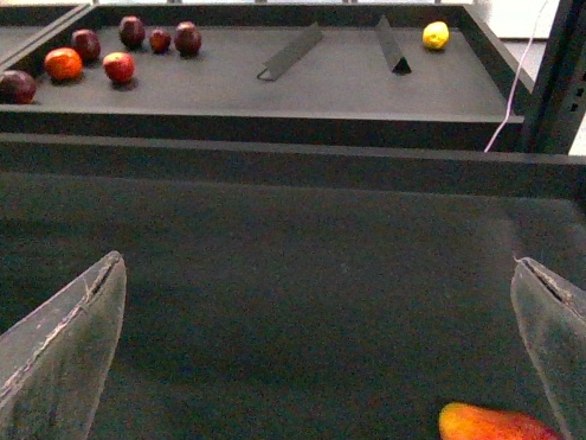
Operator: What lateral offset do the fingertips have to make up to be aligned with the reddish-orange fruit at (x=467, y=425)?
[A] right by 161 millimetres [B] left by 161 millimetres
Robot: [A] right by 161 millimetres
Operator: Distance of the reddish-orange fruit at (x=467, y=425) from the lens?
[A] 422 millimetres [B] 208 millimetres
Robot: [A] 422 millimetres
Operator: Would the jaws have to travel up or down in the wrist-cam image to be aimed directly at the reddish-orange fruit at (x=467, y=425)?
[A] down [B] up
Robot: [A] down
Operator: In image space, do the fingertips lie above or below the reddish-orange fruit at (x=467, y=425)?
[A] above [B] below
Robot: [A] above
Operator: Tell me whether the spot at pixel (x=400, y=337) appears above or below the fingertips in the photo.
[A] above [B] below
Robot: [B] below
